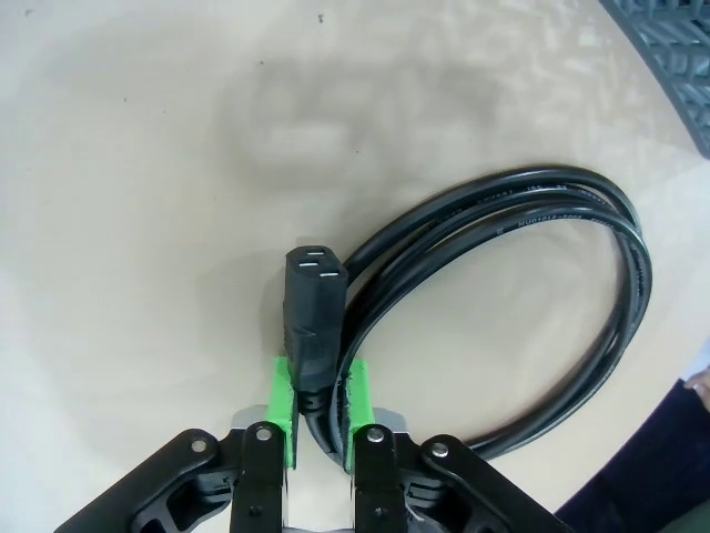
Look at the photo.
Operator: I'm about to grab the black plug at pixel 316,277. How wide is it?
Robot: approximately 17 millimeters
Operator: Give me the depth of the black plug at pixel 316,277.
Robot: approximately 110 millimeters
